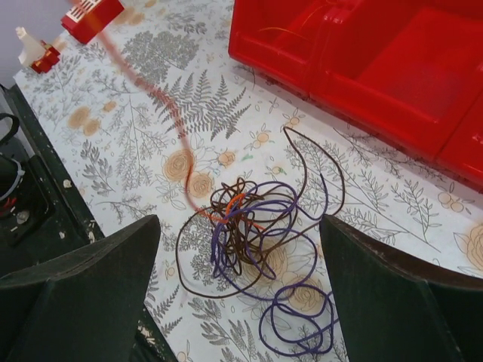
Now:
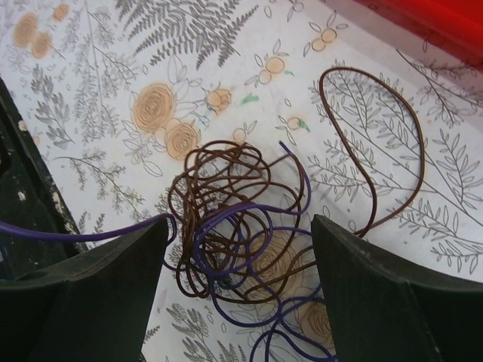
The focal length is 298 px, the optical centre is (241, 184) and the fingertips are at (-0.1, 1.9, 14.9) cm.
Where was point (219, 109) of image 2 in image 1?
[227, 164]
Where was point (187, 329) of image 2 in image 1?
[204, 315]
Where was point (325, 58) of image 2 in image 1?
[293, 133]
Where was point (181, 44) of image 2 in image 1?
[200, 126]
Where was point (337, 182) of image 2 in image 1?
[305, 202]
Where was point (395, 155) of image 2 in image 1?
[338, 185]
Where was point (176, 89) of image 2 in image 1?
[196, 153]
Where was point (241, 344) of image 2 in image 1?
[246, 319]
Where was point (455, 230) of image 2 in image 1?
[375, 224]
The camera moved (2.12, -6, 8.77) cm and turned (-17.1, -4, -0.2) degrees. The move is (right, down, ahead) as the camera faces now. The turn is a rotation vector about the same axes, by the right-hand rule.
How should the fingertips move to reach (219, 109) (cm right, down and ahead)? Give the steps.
In image 1: (227, 164)
Lens distortion: small
Corrected for the turn = (227, 164) rotated by (17.1, 4, 0.2) degrees = (248, 70)
Shift in y = 70 − 109 = -39 px
Pixels from centre = 70 − 184 = -114 px
Depth = (focal length × move down − pixels from centre × move ahead) / shift = (298 × (-6) − (-114) × 8.77) / (-39) = (-1788 − (-999.78)) / (-39) = -788.22 / (-39) = 20.2 cm
Right of the camera = (x − centre x) × depth / focal length = (219 − 241) × 20.2 / 298 = -1.5 cm
Down from the camera = (y − centre y) × depth / focal length = (109 − 184) × 20.2 / 298 = -5.1 cm
Offset = (right, down, depth) − fingertips = (-1.5, -5.1, 20.2) − (-0.1, 1.9, 14.9) = (-1.4, -7.0, 5.3) cm
Between the fingers? no
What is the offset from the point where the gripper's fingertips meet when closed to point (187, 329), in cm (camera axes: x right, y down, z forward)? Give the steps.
In image 1: (204, 315)
Lens distortion: small
Corrected for the turn = (204, 315) rotated by (17.1, 4, 0.2) degrees = (227, 218)
Shift in y = 218 − 329 = -111 px
Pixels from centre = 218 − 184 = 34 px
Depth = (focal length × move down − pixels from centre × move ahead) / shift = (298 × (-6) − 34 × 8.77) / (-111) = (-1788 − 298.18) / (-111) = -2086.18 / (-111) = 18.8 cm
Right of the camera = (x − centre x) × depth / focal length = (187 − 241) × 18.8 / 298 = -3.4 cm
Down from the camera = (y − centre y) × depth / focal length = (329 − 184) × 18.8 / 298 = 9.1 cm
Offset = (right, down, depth) − fingertips = (-3.4, 9.1, 18.8) − (-0.1, 1.9, 14.9) = (-3.3, 7.2, 3.9) cm
Between the fingers? no
